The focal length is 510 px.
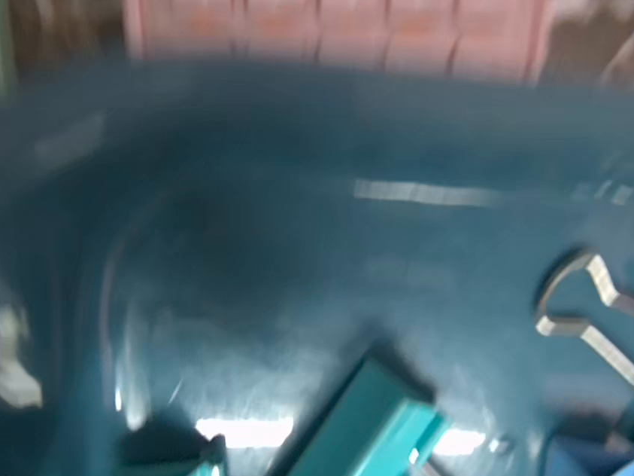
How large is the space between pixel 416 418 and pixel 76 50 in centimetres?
10.5

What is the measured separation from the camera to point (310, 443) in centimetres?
12.9

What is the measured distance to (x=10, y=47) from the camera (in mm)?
107

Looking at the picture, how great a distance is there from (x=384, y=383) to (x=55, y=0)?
10.3 centimetres

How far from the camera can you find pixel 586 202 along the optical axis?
123mm

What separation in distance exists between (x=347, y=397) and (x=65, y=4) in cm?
10.0

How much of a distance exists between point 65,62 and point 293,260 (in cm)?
5.9

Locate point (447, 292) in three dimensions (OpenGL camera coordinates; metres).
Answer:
(0.032, -0.013, -0.124)

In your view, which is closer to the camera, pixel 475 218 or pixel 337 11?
pixel 337 11

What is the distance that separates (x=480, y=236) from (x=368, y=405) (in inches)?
1.86

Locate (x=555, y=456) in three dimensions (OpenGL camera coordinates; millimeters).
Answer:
(67, -57, -133)

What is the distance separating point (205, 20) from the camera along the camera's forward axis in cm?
9.5

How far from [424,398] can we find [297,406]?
3.4 cm

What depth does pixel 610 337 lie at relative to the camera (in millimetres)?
131

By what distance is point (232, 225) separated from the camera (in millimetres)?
116

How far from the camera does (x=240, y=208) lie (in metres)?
0.115

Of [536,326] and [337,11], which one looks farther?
[536,326]

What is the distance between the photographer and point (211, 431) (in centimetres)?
12.5

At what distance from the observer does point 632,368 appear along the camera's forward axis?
0.434 feet

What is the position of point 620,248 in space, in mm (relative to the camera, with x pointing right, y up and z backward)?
(76, -3, -126)

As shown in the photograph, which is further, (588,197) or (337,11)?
(588,197)
